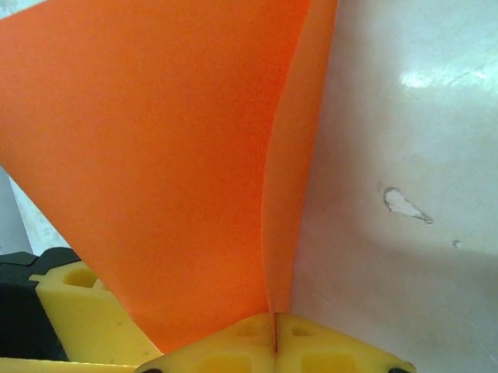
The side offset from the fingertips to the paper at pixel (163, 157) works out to 1.3 inches left.
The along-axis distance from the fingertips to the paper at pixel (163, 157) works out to 1.3 inches.
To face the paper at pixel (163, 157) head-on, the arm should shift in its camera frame up.
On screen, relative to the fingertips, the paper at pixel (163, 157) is higher.
